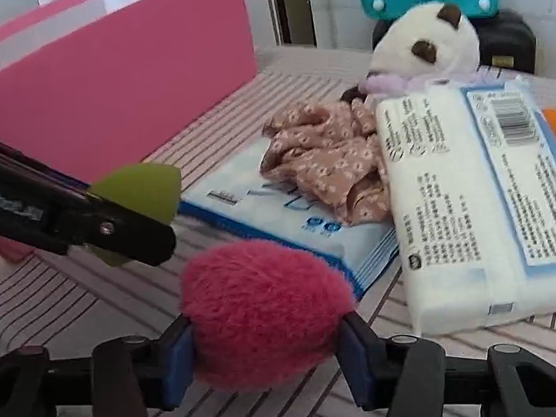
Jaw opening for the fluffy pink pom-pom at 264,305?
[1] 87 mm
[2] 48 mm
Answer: 2
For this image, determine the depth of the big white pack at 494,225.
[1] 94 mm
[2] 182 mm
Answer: 2
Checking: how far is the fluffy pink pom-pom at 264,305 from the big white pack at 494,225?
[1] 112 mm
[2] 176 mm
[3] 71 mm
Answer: 1
